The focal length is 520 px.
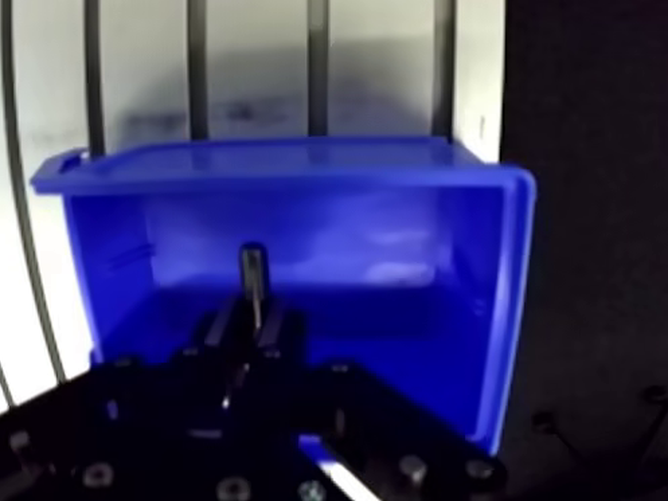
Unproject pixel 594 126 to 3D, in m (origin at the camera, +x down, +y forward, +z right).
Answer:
(-0.292, 1.065, 0.604)

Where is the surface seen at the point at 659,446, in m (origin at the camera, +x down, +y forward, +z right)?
(0.665, 1.406, 1.107)

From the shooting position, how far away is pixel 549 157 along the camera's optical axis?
1095 mm

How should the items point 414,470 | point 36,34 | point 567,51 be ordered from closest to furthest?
point 414,470 → point 36,34 → point 567,51

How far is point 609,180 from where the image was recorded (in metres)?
1.110

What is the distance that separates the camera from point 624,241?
1.165m

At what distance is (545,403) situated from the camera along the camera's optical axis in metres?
1.331

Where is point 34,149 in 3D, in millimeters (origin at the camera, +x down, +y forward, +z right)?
(-48, 212, -142)

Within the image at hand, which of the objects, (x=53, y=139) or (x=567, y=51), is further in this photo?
(x=567, y=51)

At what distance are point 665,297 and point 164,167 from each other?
1.453m

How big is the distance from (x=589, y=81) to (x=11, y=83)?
114.5 cm

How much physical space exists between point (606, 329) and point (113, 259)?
1358 millimetres

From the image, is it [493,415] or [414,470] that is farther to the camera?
[493,415]

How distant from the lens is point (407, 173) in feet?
0.443

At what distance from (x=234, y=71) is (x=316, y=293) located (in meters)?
0.101

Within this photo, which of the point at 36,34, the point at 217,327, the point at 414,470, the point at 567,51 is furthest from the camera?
the point at 567,51

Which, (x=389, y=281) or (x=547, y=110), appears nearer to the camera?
(x=389, y=281)

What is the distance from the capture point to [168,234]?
0.220m

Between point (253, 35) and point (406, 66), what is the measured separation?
0.062 meters

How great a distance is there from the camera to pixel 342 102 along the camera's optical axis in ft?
0.654

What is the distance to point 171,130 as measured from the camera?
0.678 feet

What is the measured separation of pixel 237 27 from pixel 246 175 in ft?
0.292

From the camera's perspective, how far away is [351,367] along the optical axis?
12.8 centimetres
